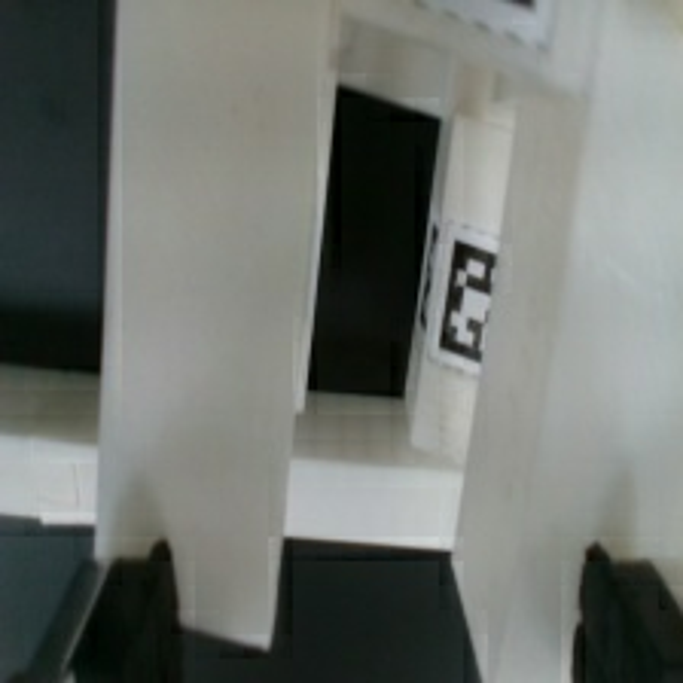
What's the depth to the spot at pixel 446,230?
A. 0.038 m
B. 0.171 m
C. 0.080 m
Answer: B. 0.171 m
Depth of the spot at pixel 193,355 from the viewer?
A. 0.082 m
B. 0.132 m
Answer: A. 0.082 m
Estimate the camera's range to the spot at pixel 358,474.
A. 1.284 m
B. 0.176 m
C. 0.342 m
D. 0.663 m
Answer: B. 0.176 m
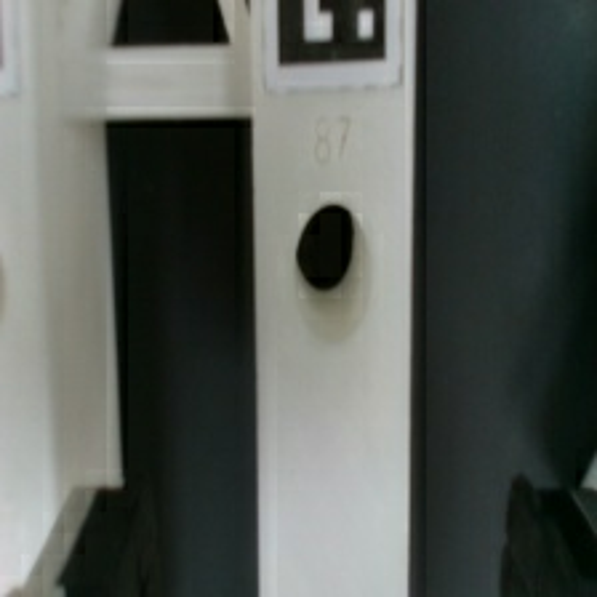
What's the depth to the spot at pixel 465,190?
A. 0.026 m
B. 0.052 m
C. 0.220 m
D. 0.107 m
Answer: D. 0.107 m
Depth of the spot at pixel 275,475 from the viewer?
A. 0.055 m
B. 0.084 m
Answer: B. 0.084 m
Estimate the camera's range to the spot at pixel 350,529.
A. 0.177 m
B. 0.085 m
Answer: B. 0.085 m
